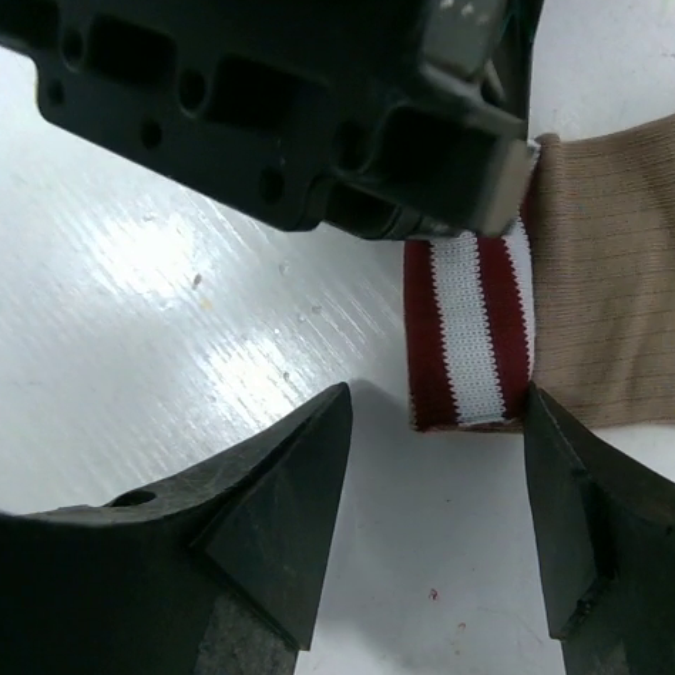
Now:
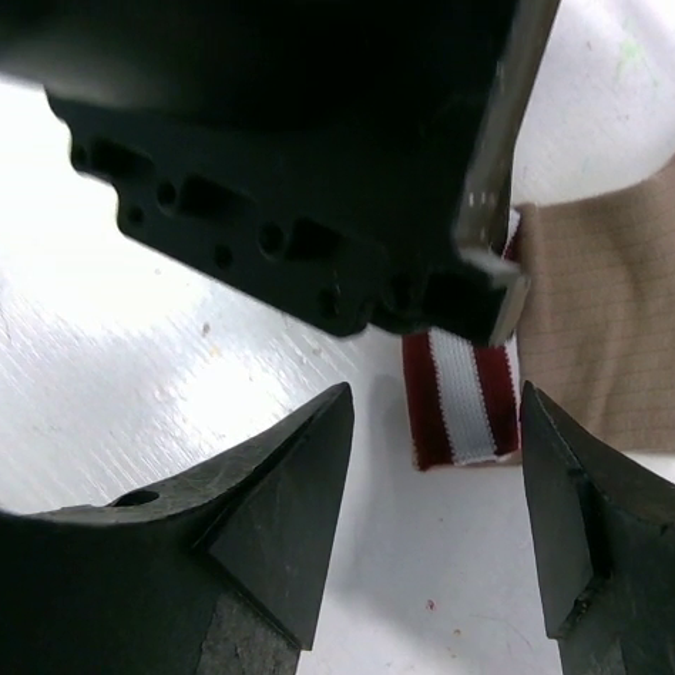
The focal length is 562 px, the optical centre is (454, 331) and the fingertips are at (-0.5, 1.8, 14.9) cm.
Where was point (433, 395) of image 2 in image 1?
[436, 342]
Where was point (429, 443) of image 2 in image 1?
[429, 400]
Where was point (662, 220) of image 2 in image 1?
out of view
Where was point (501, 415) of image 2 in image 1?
[513, 371]
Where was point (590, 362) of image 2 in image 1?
[616, 318]
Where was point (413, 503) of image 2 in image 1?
[412, 469]
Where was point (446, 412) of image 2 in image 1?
[450, 364]
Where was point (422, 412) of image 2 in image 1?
[422, 362]
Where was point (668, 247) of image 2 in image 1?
out of view
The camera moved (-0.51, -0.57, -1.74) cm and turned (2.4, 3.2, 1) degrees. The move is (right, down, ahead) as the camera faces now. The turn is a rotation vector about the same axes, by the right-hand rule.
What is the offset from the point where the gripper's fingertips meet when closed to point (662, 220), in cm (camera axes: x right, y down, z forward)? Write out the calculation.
Same point in image 1: out of view, so can't triangulate
Depth by eye ≈ 17.4 cm
Right of the camera = (x − centre x) × depth / focal length = (662 − 454) × 17.4 / 562 = 6.4 cm
Down from the camera = (y − centre y) × depth / focal length = (220 − 331) × 17.4 / 562 = -3.4 cm
Offset = (right, down, depth) − fingertips = (6.4, -3.4, 17.4) − (-0.5, 1.8, 14.9) = (6.9, -5.2, 2.5) cm
If I closed now, would that point be between the fingertips? no
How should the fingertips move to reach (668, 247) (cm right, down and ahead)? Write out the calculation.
Same point in image 1: out of view, so can't triangulate
Depth by eye ≈ 17.3 cm
Right of the camera = (x − centre x) × depth / focal length = (668 − 454) × 17.3 / 562 = 6.6 cm
Down from the camera = (y − centre y) × depth / focal length = (247 − 331) × 17.3 / 562 = -2.6 cm
Offset = (right, down, depth) − fingertips = (6.6, -2.6, 17.3) − (-0.5, 1.8, 14.9) = (7.1, -4.4, 2.4) cm
If I closed now, would that point be between the fingertips? no
